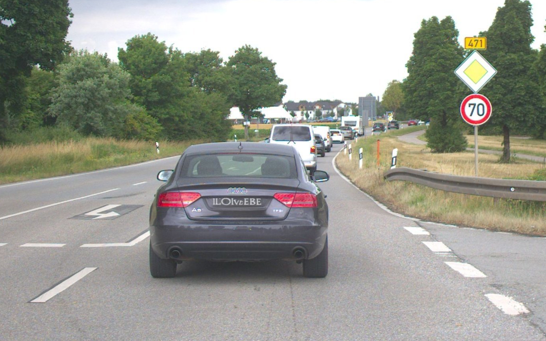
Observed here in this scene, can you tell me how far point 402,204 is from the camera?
28.0m

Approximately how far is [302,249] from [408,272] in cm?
225

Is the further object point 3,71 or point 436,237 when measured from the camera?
point 3,71

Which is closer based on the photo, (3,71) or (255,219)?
(255,219)

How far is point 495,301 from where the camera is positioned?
12.2m

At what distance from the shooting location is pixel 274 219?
41.9ft

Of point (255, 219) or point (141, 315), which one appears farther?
point (255, 219)

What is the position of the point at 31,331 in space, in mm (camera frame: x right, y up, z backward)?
(-1841, -1218, -10454)

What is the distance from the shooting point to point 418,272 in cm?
1457

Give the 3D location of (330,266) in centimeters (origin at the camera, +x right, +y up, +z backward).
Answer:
(57, -94, -1344)

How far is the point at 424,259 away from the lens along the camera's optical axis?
16114mm

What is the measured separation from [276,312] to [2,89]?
41.7m

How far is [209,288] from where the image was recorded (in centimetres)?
1317

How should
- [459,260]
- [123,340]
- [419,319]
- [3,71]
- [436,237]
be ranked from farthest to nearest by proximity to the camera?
1. [3,71]
2. [436,237]
3. [459,260]
4. [419,319]
5. [123,340]

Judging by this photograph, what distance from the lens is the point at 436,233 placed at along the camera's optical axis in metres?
20.2

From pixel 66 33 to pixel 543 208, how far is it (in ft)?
111

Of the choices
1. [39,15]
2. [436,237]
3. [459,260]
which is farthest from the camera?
[39,15]

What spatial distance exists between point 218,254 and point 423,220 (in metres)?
11.1

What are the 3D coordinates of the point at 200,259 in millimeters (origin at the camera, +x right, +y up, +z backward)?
(-688, -835, -12899)

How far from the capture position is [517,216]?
21173 mm

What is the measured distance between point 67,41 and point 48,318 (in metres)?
41.9

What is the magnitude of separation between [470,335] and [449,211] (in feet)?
43.8

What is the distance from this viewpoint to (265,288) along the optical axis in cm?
1323
